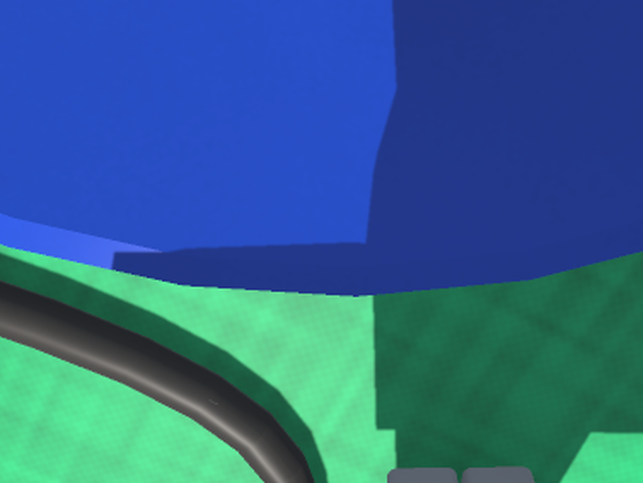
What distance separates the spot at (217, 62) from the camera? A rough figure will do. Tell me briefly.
3 inches or so.
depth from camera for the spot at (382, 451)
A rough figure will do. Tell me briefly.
The depth is 4 inches.
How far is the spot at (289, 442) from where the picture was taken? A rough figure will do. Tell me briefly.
Roughly 4 inches.
